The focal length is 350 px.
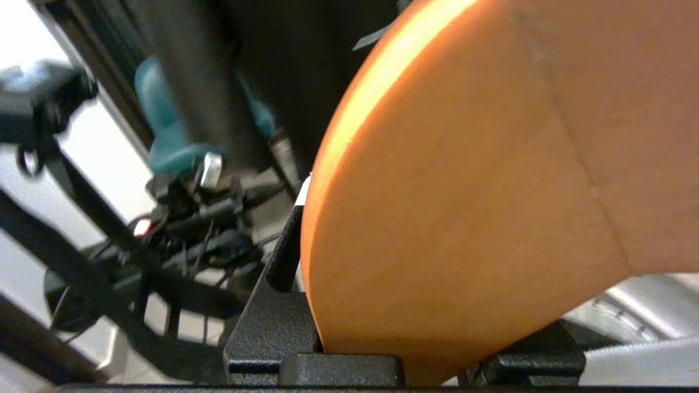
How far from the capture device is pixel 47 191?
1.14 meters

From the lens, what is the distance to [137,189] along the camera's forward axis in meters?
1.33

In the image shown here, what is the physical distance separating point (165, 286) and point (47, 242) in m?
0.10

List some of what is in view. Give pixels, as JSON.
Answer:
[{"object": "broad orange wooden hanger", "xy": [480, 191]}]

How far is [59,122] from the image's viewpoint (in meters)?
0.25

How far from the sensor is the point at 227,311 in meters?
0.38

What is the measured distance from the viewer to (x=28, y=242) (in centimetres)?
28.2

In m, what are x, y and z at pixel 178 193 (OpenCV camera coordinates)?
(-0.283, -0.007, 0.573)

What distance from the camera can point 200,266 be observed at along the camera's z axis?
1.982 feet

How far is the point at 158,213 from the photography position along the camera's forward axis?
604 mm

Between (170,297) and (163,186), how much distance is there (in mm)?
280

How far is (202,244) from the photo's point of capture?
606 mm

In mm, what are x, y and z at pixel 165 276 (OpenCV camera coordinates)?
(-184, 78, 346)
